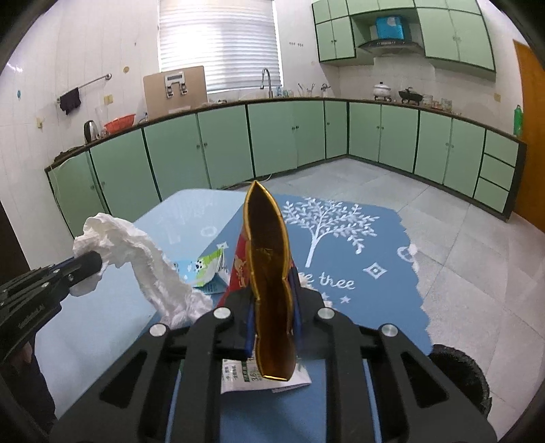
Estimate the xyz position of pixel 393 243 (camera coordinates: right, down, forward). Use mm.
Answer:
(192, 33, 295)

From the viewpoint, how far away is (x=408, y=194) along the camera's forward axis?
4.978 feet

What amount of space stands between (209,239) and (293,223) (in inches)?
6.03

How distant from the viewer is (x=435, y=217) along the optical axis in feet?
3.89

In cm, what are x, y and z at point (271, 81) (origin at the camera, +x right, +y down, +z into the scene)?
(-3.1, -164.4, 203.4)

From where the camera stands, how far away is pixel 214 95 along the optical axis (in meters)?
1.70

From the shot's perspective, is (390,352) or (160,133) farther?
(160,133)

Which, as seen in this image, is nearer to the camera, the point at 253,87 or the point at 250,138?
the point at 250,138

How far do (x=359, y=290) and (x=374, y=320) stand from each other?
0.05 meters

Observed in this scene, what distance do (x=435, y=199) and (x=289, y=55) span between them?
2.30m

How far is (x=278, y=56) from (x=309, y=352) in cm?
275.0

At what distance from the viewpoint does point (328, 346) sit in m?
0.06

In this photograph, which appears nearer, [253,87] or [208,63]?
[208,63]

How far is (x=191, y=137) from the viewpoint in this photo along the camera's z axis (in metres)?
1.42

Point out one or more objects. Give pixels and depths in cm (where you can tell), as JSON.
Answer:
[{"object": "light-blue milk carton", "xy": [201, 269], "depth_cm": 26.7}, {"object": "green-and-white packet", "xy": [238, 375], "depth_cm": 12.6}, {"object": "black bin", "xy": [459, 375]}]

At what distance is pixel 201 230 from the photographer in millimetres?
380

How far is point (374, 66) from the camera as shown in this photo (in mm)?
1937

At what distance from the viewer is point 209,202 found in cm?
47.8
